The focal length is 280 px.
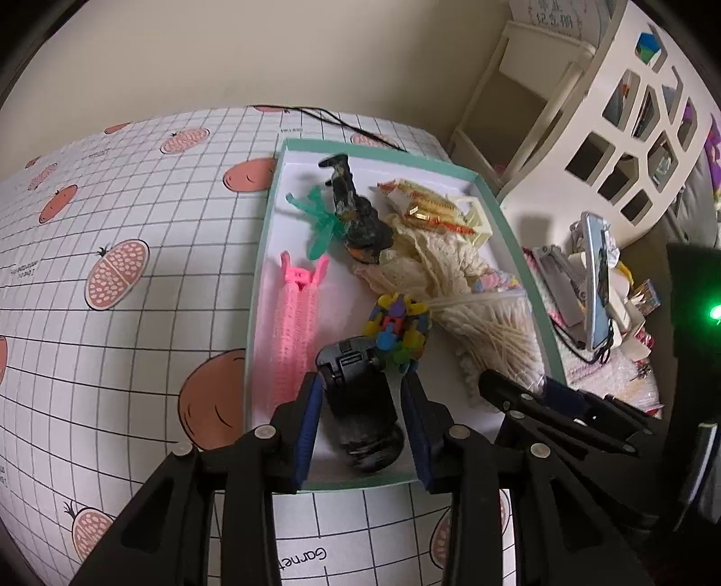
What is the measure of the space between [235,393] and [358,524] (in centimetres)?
10.8

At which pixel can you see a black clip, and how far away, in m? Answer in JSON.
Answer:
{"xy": [361, 406], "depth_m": 0.134}

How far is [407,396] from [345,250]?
14.1 centimetres

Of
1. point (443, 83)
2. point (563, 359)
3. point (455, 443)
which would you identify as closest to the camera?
point (455, 443)

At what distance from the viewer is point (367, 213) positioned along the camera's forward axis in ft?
0.614

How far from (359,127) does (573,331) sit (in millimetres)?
406

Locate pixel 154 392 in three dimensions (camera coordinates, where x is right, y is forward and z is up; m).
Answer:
(-0.127, 0.132, -0.051)

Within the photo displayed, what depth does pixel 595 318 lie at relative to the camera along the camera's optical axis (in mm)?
234

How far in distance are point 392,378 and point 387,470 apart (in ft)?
0.193

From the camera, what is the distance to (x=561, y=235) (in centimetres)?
33.0

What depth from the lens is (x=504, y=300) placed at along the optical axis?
0.593ft

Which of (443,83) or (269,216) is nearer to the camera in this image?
(269,216)

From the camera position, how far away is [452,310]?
0.169 meters

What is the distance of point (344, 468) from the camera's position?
0.140 meters

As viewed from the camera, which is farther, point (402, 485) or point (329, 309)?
point (329, 309)

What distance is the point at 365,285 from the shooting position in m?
0.202

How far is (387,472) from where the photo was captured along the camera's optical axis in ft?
0.472

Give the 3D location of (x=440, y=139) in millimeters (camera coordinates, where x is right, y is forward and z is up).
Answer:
(168, 481, 355)
